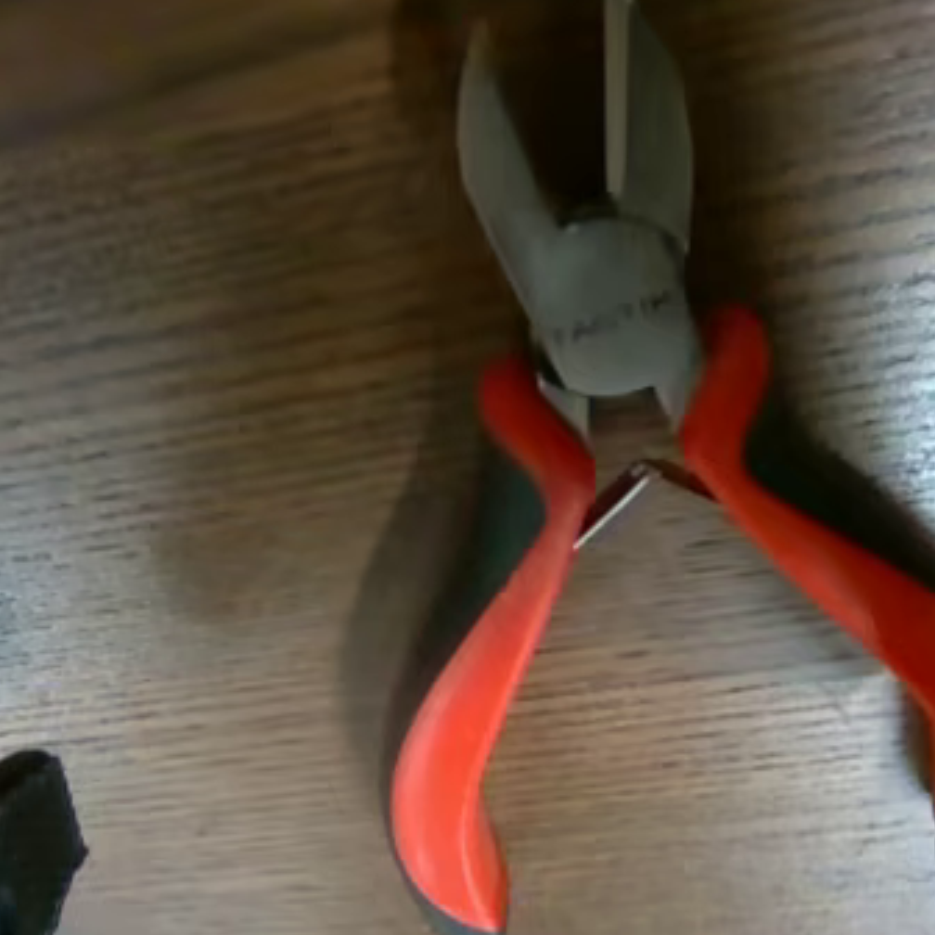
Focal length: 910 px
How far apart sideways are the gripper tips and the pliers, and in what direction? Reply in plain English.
Centering the tool tip on the pliers calls for a sideways translation of 7 mm right.
